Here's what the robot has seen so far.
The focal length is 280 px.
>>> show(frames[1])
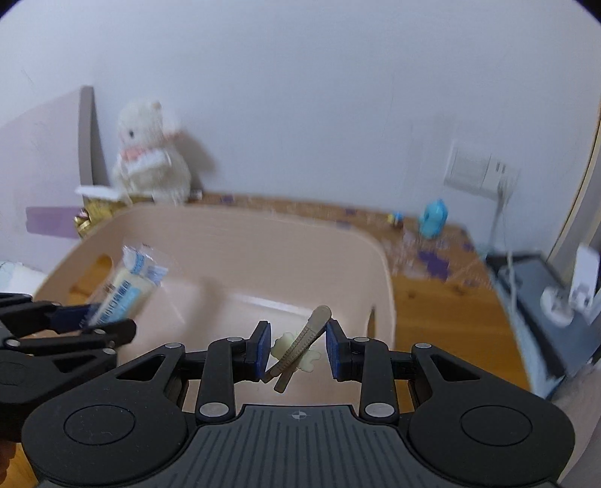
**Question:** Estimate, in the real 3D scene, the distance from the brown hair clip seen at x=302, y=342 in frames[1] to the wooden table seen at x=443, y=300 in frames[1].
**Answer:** around 30.1 centimeters

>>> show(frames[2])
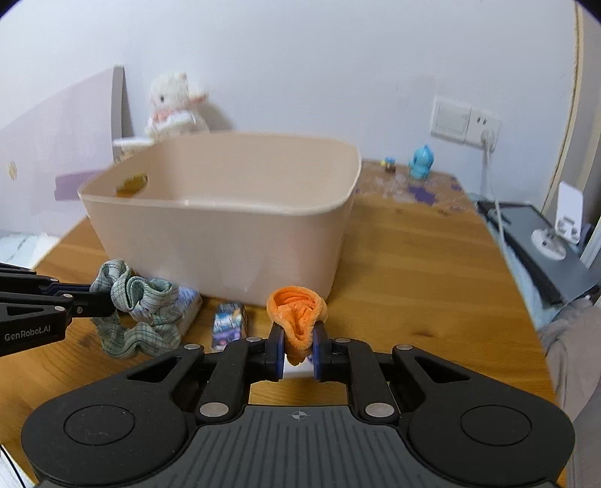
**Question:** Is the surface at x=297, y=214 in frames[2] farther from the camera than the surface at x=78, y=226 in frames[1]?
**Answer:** no

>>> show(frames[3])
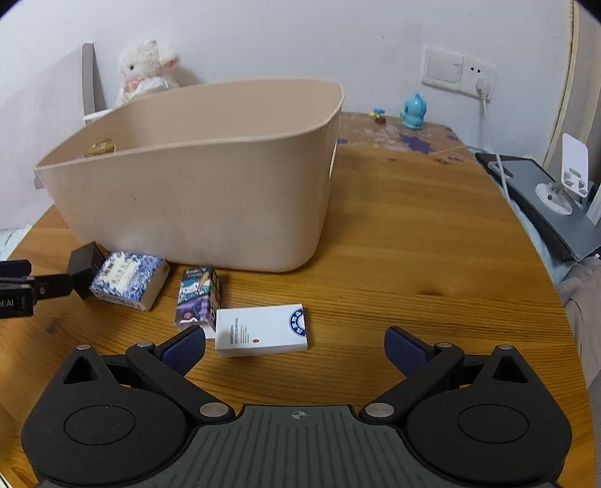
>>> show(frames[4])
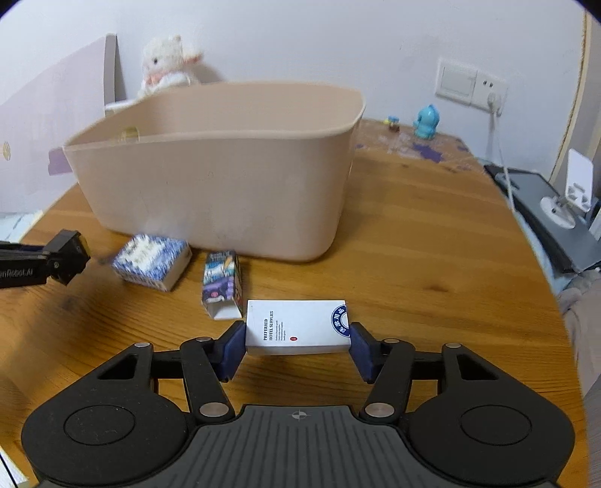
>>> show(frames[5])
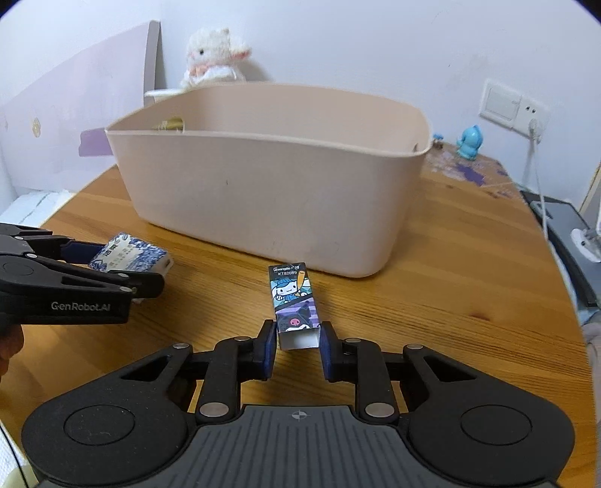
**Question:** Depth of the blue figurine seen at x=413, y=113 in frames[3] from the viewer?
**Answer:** around 44.4 centimeters

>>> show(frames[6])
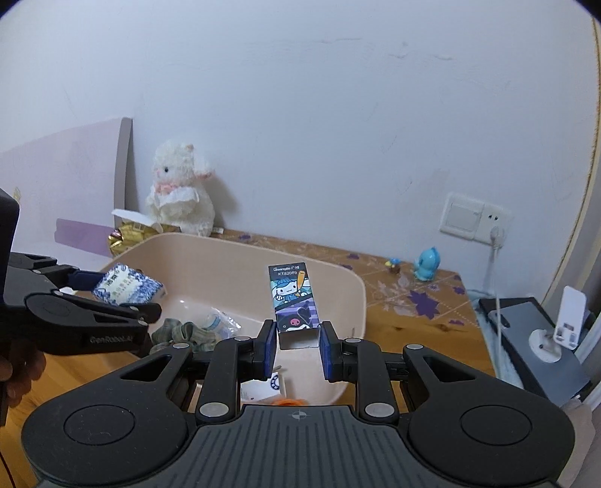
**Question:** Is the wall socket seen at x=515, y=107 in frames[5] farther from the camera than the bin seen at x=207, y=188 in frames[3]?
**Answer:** yes

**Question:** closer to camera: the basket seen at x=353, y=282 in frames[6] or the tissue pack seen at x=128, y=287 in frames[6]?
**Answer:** the tissue pack

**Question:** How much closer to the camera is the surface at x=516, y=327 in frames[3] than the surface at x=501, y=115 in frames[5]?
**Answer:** 24.4 centimeters

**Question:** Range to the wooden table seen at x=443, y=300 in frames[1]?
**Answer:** around 35.6 centimeters

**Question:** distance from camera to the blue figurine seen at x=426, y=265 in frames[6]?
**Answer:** around 52.1 centimeters

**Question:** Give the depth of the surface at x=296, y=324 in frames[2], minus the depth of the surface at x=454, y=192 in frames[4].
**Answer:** -19.9 centimeters

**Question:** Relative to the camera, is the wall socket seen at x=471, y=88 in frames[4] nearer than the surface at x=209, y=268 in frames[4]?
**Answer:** no

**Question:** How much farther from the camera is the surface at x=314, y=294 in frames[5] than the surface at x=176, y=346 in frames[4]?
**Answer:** 4.0 centimeters

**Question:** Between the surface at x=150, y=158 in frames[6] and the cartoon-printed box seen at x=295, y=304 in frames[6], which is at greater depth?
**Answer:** the surface at x=150, y=158 in frames[6]

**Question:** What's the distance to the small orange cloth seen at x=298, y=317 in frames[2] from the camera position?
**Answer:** around 14.0 centimeters

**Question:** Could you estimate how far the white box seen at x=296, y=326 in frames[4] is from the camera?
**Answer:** around 13.8 centimeters

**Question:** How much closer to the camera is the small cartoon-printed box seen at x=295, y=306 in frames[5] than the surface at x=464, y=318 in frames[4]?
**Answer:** 5.2 centimeters

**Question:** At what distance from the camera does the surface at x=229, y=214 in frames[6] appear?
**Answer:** around 65.2 centimeters

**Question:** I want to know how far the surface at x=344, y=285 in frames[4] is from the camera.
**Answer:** around 22.5 centimeters

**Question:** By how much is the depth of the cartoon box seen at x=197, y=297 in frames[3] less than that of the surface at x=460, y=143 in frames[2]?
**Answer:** 34.6 centimeters

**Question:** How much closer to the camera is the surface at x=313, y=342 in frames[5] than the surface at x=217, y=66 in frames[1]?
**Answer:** 26.9 centimeters

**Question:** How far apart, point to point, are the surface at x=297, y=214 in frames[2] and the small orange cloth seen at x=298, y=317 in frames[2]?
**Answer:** around 7.0 centimeters

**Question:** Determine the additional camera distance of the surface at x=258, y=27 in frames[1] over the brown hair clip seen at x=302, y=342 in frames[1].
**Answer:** around 22.2 centimeters

